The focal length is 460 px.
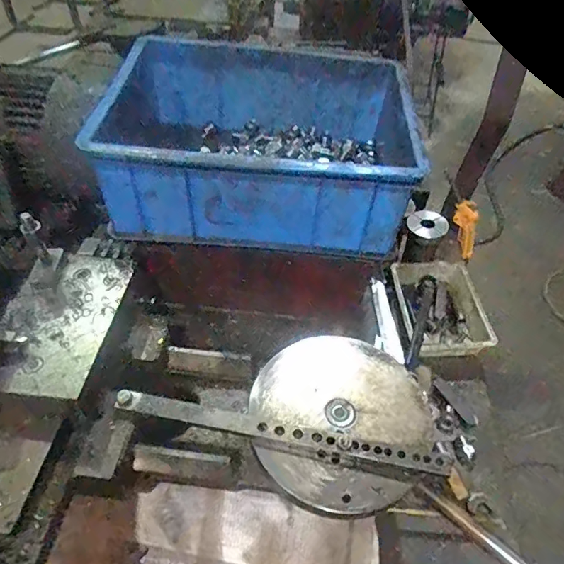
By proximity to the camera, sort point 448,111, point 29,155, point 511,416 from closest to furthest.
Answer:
point 29,155 → point 511,416 → point 448,111

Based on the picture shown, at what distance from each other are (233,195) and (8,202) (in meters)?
0.393

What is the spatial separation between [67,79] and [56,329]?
40.1 cm

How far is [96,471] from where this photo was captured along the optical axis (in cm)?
44.5

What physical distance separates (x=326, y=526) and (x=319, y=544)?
0.065 feet

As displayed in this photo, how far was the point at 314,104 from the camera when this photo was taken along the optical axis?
780 millimetres

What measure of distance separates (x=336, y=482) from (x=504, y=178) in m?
2.341

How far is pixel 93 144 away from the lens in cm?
52.1

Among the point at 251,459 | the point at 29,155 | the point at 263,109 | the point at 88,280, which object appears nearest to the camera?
the point at 251,459

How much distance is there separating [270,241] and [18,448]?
0.375 m

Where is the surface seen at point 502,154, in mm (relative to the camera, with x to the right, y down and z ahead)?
(1214, -699, 2541)

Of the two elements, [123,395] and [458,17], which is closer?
[123,395]

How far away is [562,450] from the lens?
4.642 feet

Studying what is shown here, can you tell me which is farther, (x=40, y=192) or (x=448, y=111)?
(x=448, y=111)

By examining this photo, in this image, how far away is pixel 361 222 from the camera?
1.940 ft

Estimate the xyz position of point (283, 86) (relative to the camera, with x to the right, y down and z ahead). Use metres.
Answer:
(0.002, -0.326, 0.770)

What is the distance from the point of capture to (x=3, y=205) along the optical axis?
715 millimetres

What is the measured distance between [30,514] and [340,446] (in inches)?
11.23

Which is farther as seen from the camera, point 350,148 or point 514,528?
point 514,528

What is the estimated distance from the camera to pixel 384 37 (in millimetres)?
1230

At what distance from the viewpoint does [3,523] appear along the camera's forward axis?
39.5cm

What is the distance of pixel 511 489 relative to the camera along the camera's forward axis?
1.317 metres

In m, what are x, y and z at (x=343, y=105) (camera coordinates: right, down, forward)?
(0.104, -0.296, 0.776)
